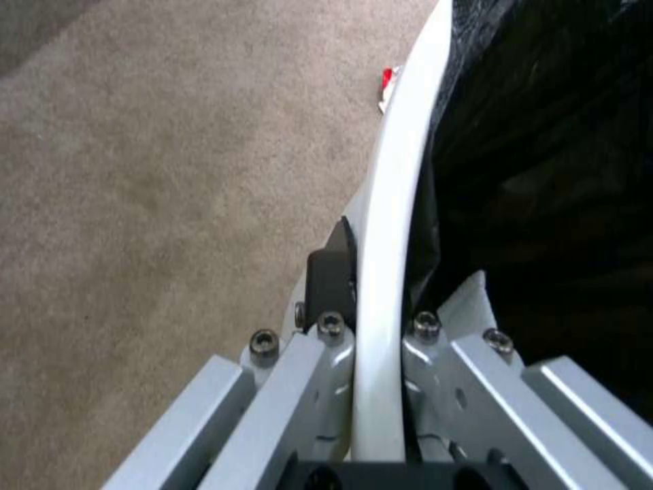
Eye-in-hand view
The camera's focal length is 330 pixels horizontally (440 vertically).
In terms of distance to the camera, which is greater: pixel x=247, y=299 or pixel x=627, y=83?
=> pixel x=247, y=299
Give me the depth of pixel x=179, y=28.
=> 0.587 m
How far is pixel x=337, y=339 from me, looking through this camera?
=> 0.092 m
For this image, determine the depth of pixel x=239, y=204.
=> 0.483 m
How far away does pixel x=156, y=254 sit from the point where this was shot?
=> 0.424 m
